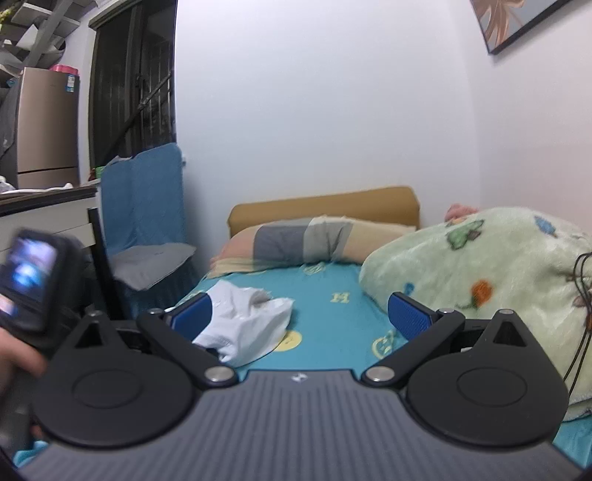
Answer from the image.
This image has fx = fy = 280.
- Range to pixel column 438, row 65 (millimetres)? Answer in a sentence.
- I'd estimate 1045 millimetres.
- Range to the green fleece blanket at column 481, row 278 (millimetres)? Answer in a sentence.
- I'd estimate 342 millimetres.
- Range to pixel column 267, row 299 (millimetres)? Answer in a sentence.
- I'd estimate 565 millimetres.
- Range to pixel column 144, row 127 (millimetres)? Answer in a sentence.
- I'd estimate 1482 millimetres.
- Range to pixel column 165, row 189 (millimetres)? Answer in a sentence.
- I'd estimate 1190 millimetres.
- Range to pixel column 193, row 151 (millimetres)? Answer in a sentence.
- I'd estimate 1345 millimetres.
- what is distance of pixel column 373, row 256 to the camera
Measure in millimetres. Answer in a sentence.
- It's about 588 millimetres away.
